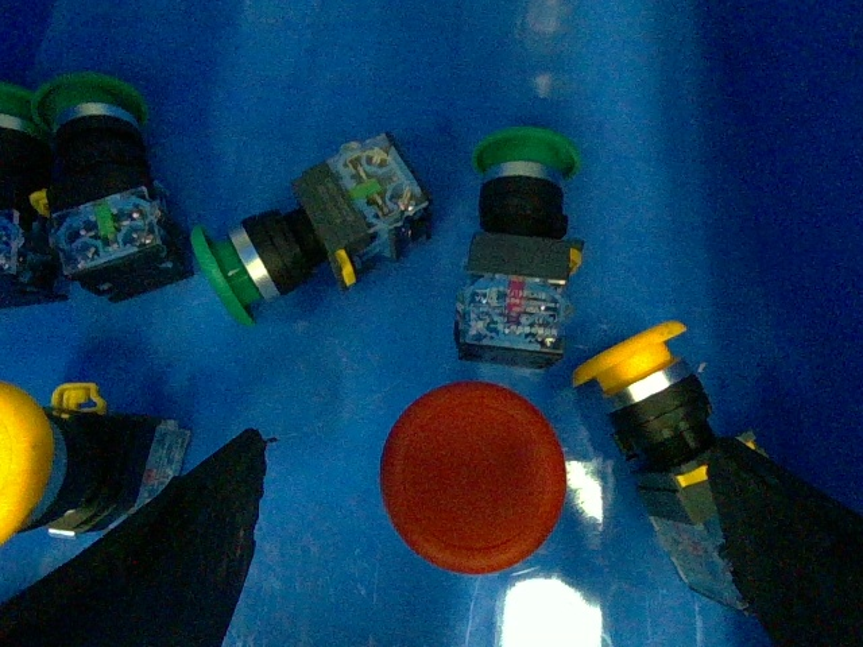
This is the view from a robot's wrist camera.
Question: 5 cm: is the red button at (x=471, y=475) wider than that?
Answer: No

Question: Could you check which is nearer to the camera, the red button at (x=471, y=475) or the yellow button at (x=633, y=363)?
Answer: The red button

